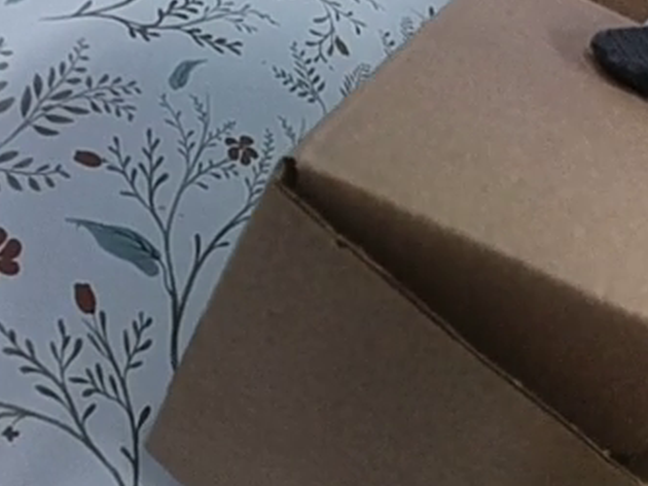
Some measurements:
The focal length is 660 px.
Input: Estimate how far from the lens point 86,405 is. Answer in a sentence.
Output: I'd say 17 centimetres.
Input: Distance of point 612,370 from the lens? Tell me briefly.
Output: 7 centimetres.
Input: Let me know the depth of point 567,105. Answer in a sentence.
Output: The depth is 10 centimetres.
